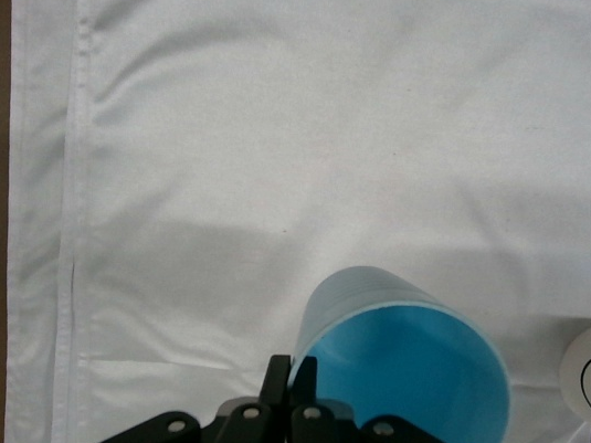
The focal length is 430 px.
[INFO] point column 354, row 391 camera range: 0.201m
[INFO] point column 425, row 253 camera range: 0.333m
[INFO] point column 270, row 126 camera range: 0.322m
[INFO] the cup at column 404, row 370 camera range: 0.201m
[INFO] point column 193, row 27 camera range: 0.312m
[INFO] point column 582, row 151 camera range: 0.315m
